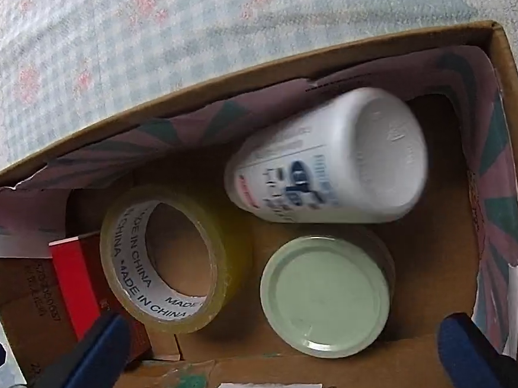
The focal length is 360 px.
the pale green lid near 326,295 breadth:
3 in.
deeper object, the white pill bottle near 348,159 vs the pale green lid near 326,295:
The pale green lid.
